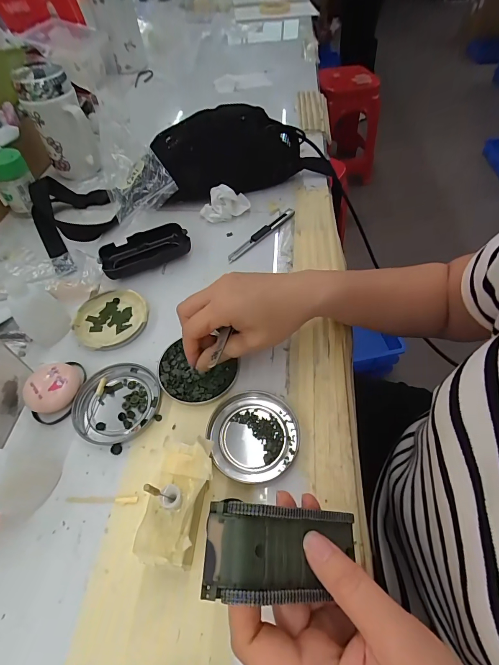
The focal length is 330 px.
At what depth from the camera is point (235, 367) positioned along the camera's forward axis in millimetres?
324

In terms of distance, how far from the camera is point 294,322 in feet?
0.938

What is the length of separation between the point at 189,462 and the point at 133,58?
3.393 feet

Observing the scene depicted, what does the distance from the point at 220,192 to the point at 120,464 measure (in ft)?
1.183

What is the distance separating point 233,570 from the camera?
0.541 feet

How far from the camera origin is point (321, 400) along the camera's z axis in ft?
1.010

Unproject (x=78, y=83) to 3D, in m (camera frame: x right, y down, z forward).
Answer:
(-0.385, -0.564, 0.741)

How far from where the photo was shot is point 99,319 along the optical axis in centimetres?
37.6

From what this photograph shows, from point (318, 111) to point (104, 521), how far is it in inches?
29.25

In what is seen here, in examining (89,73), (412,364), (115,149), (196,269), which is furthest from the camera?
(89,73)

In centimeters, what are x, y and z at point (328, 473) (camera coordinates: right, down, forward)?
(6.6, 11.7, 27.3)

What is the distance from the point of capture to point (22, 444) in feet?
0.975

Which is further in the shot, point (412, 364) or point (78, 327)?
point (412, 364)

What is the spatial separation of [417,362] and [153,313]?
1.724 ft

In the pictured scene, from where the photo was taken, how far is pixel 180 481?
24.3 centimetres

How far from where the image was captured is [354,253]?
147.7 cm

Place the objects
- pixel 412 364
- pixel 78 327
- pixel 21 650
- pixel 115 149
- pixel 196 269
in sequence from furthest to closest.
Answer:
1. pixel 412 364
2. pixel 115 149
3. pixel 196 269
4. pixel 78 327
5. pixel 21 650

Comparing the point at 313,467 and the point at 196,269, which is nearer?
the point at 313,467

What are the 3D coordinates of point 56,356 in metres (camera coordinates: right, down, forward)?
(-0.208, 0.026, 0.353)

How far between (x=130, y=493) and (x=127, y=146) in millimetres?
461

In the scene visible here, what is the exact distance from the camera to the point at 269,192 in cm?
51.7

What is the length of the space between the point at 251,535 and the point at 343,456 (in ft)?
0.434

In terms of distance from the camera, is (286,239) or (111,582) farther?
(286,239)
